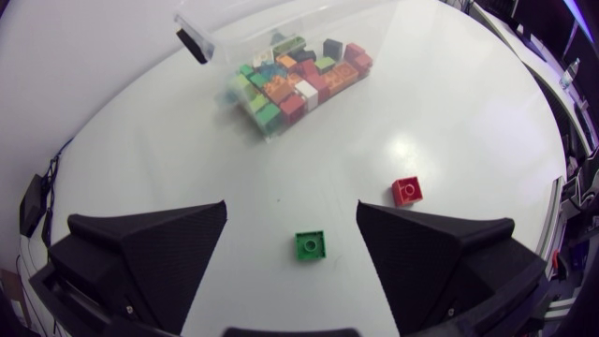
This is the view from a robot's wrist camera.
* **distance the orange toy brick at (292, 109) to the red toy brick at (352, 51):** 0.113 m
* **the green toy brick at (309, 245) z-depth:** 0.220 m
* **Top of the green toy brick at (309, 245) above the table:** 0.023 m
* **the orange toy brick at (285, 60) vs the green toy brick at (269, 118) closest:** the orange toy brick
